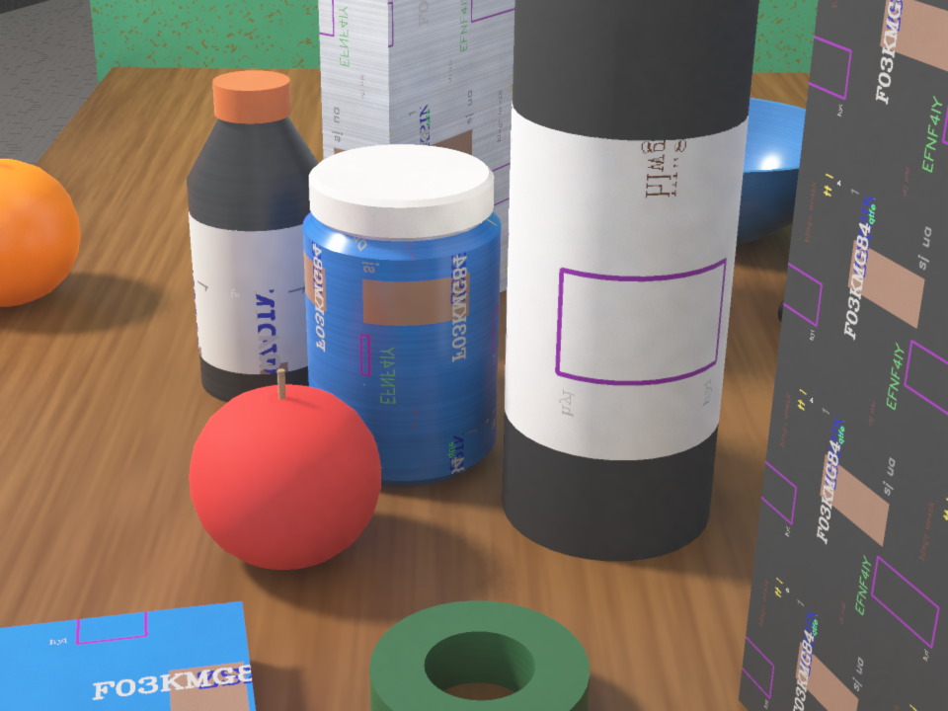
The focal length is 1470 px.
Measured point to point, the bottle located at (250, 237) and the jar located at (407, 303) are 94mm apart.
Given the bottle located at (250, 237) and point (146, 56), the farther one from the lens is point (146, 56).
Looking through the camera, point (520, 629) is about 438mm away.
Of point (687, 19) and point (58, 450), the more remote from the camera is point (58, 450).
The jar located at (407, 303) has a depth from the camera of 510mm.
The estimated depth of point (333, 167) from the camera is 529mm.
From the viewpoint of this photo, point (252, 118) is 565mm away.
